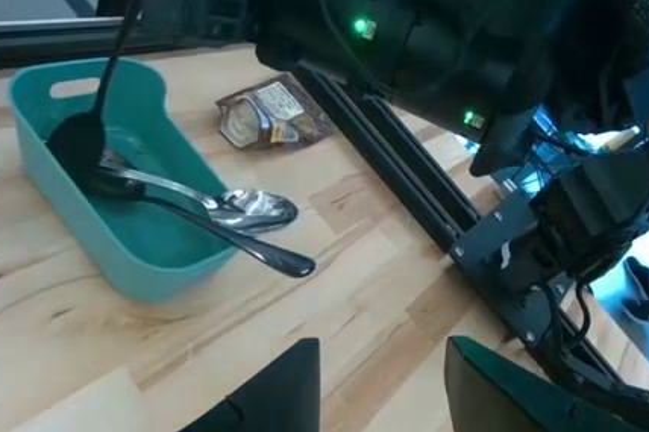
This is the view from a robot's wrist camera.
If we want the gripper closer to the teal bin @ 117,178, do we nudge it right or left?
Left
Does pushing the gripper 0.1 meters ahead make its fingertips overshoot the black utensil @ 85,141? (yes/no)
No
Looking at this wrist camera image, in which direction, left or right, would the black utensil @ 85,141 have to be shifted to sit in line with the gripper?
Right
